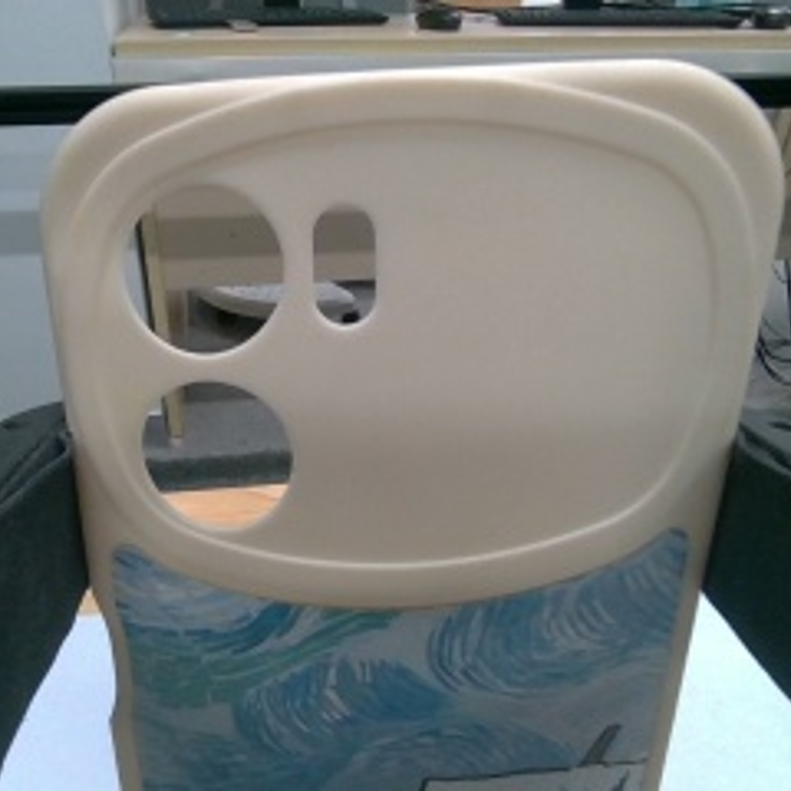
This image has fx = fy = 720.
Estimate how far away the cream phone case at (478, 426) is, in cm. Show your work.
Actual span ≈ 7.4 cm
Endpoints: (70, 426), (736, 426)
Apparent span = 736 − 70 = 666 px
Distance = focal length × actual span ÷ apparent span = 720 × 7.4 ÷ 666 = 8.0 cm
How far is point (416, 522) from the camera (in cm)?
8.0
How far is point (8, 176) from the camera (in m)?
1.154
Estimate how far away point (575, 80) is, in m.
0.067
